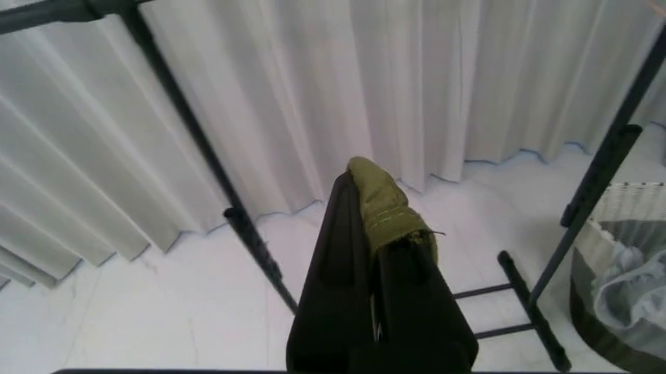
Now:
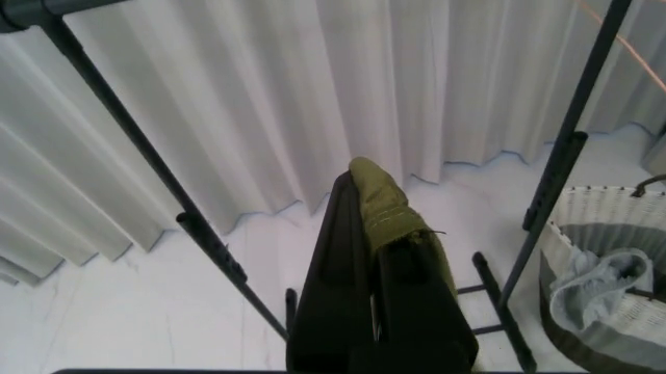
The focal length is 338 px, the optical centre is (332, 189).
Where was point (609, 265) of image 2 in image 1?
[658, 261]
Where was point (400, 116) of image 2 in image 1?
[424, 115]
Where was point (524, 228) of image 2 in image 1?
[563, 224]
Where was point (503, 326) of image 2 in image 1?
[533, 325]
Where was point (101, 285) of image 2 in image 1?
[119, 286]
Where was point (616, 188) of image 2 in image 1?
[655, 184]
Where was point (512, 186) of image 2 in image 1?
[533, 185]
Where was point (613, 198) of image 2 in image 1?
[650, 195]
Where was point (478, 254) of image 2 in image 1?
[503, 252]
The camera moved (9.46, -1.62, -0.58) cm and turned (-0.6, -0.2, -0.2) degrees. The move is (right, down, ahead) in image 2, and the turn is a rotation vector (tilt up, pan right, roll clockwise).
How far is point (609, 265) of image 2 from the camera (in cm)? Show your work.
Match in image 1: (658, 261)
Lens distortion: small
With the camera's turn undone = (658, 261) rotated by (0.6, 0.2, 0.2) degrees = (659, 259)
Disparity in x = 659 - 609 = 50 px
Pixels from centre = 659 - 332 = 327 px
Depth = (focal length * move right - pixels from centre * move ahead) / disparity = (338 * 9.46 - 327 * (-0.58)) / 50 = (3197.48 - (-189.66)) / 50 = 3387.14 / 50 = 67.7 cm
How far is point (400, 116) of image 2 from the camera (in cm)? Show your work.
Match in image 1: (424, 115)
Lens distortion: small
With the camera's turn undone = (424, 115) rotated by (0.6, 0.2, 0.2) degrees = (426, 112)
Disparity in x = 426 - 400 = 26 px
Pixels from centre = 426 - 332 = 94 px
Depth = (focal length * move right - pixels from centre * move ahead) / disparity = (338 * 9.46 - 94 * (-0.58)) / 26 = (3197.48 - (-54.52)) / 26 = 3252 / 26 = 125.1 cm
